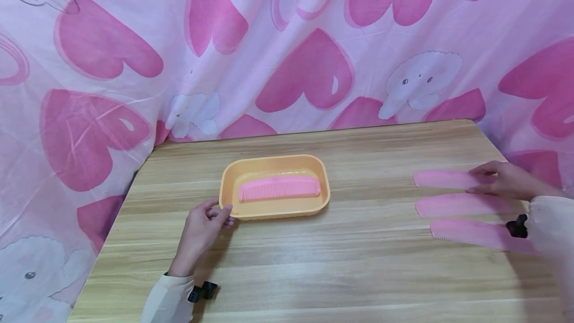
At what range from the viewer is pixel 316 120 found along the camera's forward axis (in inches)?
23.98

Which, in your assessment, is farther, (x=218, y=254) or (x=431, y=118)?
(x=431, y=118)

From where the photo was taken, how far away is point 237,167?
53.8 cm

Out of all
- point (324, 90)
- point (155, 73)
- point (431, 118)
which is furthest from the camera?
point (431, 118)

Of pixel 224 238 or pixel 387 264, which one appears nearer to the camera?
pixel 387 264

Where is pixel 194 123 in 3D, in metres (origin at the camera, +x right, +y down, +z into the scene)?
(-0.266, -0.122, 0.604)

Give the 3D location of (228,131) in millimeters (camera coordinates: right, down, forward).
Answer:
(-168, -95, 612)

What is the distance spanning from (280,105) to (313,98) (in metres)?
0.089

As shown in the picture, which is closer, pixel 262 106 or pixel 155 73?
pixel 155 73

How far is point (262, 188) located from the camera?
51.0 cm

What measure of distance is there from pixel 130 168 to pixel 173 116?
203 mm

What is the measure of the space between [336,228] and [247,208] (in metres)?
0.213

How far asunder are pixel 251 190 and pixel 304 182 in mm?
133

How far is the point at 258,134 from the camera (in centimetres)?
63.8

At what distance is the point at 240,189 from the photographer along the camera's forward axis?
20.35 inches

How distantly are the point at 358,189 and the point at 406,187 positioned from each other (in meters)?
0.117

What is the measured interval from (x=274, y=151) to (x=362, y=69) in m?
0.323

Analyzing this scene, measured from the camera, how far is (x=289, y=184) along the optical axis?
19.81 inches

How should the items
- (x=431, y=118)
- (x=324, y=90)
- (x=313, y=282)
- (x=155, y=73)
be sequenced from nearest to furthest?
1. (x=313, y=282)
2. (x=155, y=73)
3. (x=324, y=90)
4. (x=431, y=118)

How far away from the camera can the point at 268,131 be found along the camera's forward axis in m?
0.634

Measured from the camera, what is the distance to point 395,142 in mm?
595

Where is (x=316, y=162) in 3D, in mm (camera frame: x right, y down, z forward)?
(72, 5, 502)

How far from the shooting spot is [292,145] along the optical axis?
633mm
